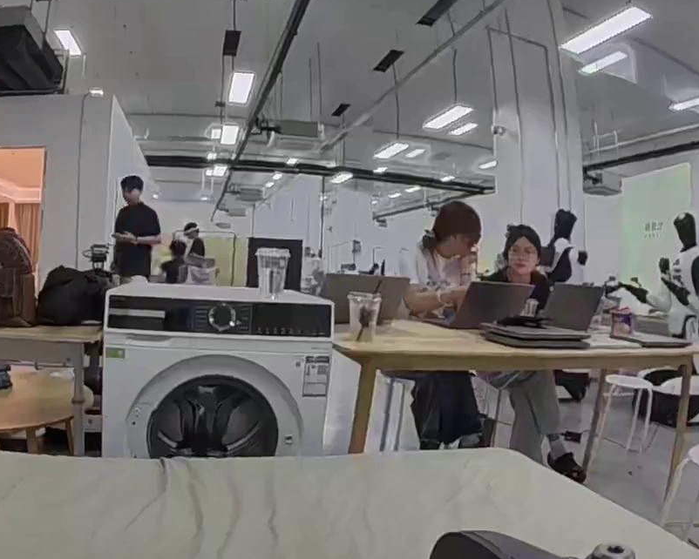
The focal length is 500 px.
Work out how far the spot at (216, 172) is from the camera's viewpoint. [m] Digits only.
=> 7.58
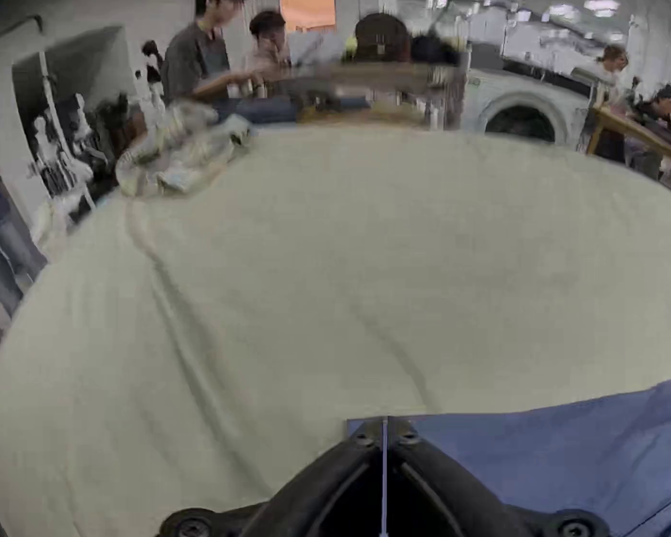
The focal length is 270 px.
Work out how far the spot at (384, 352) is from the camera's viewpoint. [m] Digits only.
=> 0.21
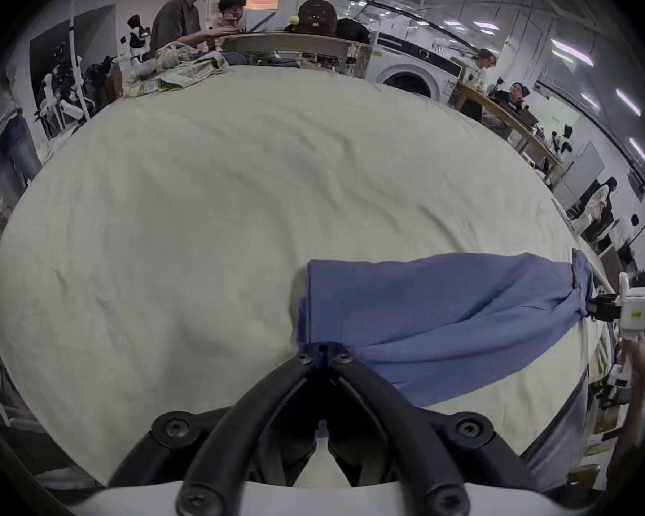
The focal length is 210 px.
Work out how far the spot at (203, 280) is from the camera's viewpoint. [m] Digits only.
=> 0.13
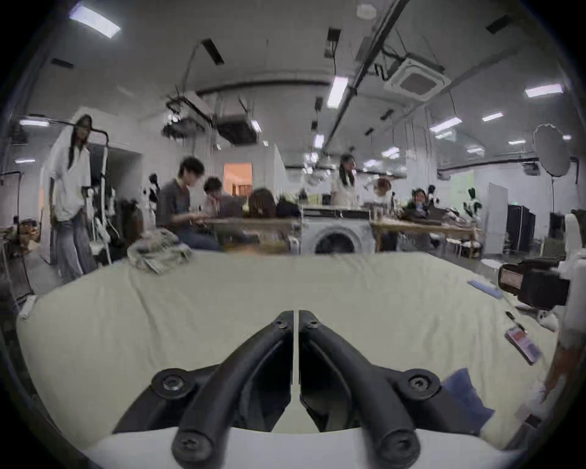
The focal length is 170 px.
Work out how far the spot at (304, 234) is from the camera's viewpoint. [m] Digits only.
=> 1.40
